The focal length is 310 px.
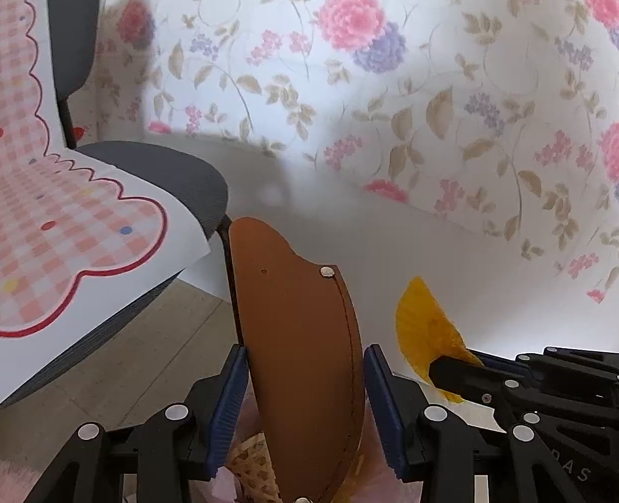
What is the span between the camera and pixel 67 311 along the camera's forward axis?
14.3 cm

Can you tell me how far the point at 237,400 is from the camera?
3.61 inches

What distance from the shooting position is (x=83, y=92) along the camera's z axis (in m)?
0.550

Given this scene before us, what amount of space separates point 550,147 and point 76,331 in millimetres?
600

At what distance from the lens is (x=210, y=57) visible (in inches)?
18.72

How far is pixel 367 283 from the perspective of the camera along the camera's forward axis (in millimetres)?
605

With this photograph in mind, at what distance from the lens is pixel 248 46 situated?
1.464 ft

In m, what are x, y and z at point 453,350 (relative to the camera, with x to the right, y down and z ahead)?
(0.074, 0.050, 0.140)

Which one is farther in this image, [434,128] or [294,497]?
[434,128]

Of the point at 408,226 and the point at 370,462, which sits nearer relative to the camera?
the point at 370,462

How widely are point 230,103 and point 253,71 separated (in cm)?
7.8

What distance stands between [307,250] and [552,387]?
1.725 feet

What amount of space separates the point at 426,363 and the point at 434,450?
9.3 centimetres

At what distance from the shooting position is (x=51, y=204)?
216 mm

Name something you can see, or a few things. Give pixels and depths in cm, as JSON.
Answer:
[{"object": "brown leather sheath", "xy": [302, 366], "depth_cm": 11.3}]

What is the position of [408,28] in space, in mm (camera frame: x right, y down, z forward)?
(147, -336, 356)

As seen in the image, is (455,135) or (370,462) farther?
(455,135)

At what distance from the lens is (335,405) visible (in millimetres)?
103
